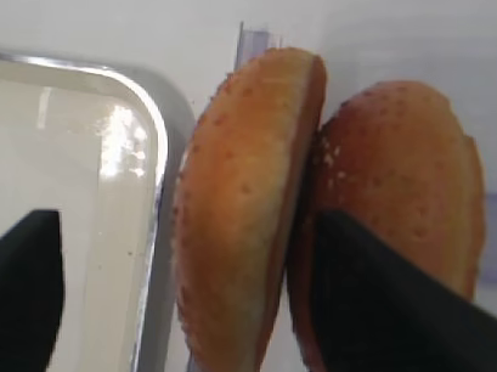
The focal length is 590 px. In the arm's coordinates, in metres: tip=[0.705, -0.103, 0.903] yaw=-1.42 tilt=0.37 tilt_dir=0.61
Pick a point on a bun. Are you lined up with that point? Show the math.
Bun: pixel (246, 157)
Spot straight below the gripper: (192, 238)
Error right in the image ~ 0.012 m
Error up in the image ~ 0.018 m
Image right, in the arm's axes = (cos(yaw), sin(yaw)) = (cos(-1.42), sin(-1.42)) = (0.150, -0.989)
Image up, in the arm's axes = (-sin(yaw), cos(yaw)) = (0.989, 0.150)
Move = error right * image right + error up * image up = 0.012 * (0.150, -0.989) + 0.018 * (0.989, 0.150) = (0.020, -0.009) m
Target = tip + move = (0.705, -0.103) + (0.020, -0.009) = (0.725, -0.112) m
Distance to move = sqrt(0.020**2 + (-0.009)**2) = 0.022 m
Lined up (within 0.02 m)? 0.022 >= 0.02, so no
